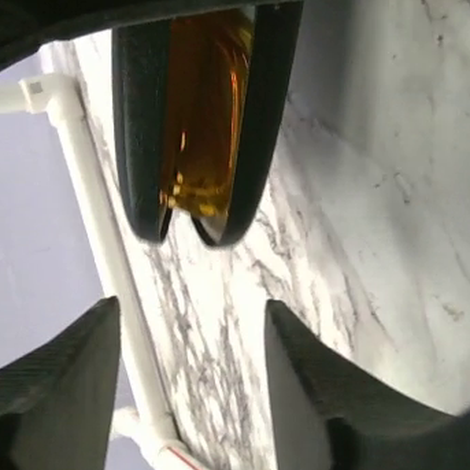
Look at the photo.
* **the translucent yellow-orange sunglasses @ x=202, y=115 fingertip range:** 2.2 inches
